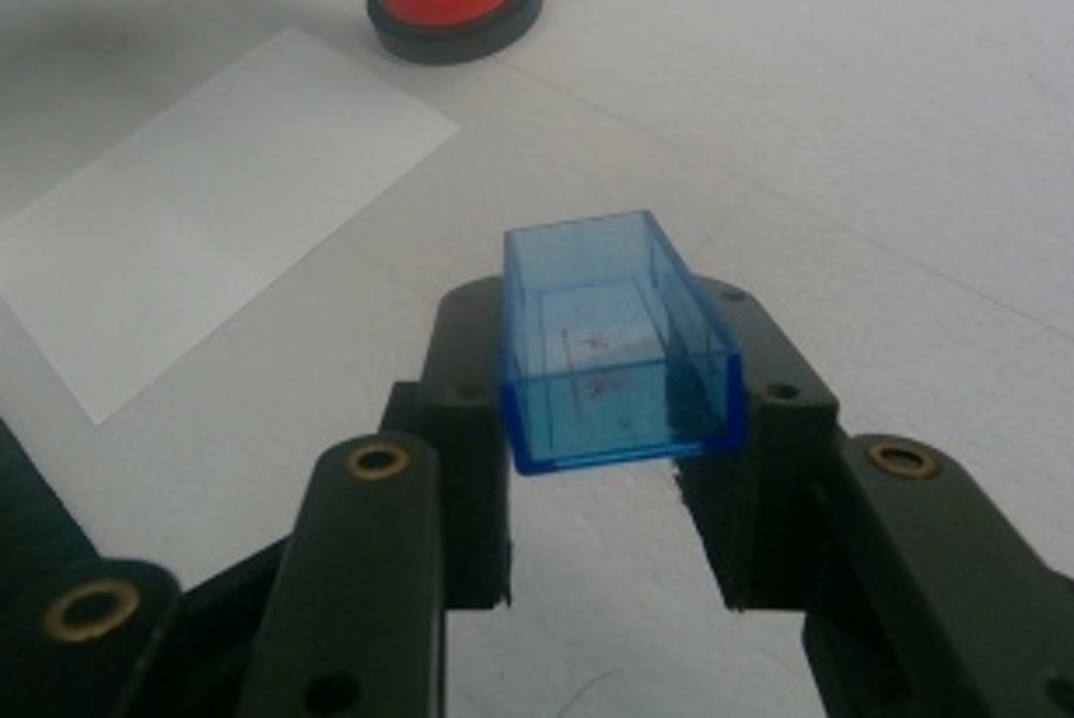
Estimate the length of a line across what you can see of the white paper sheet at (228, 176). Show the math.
Physical size ≈ 14.7 cm
Edges: (31, 339), (361, 68)
Size in the image = √((361 − 31)² + (339 − 68)²) = 427 px
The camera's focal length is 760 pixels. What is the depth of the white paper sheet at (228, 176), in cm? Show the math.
Depth = focal length × physical size ÷ size in the image = 760 × 14.7 ÷ 427 = 26.2 cm
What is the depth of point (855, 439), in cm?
7.3
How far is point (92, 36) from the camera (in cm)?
33.3
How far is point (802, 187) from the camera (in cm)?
22.8
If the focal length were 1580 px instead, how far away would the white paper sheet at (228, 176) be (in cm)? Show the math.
Depth = focal length × physical size ÷ size in the image = 1580 × 14.7 ÷ 427 = 54.4 cm
